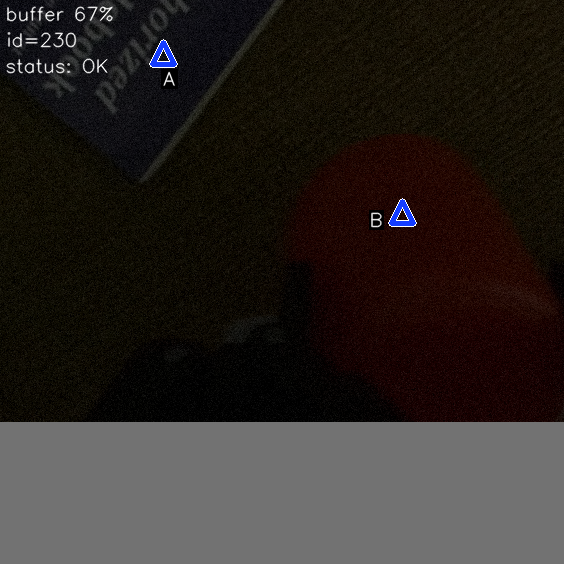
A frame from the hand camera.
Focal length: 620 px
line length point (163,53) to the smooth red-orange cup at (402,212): 12.0 cm
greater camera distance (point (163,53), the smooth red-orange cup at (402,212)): Point (163,53)
